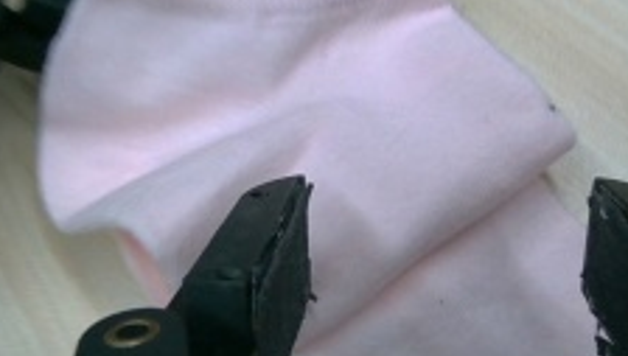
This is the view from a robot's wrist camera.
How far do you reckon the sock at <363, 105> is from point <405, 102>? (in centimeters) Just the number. 0.8
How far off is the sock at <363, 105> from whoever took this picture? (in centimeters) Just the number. 11.3
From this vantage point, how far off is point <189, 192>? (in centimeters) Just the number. 10.6
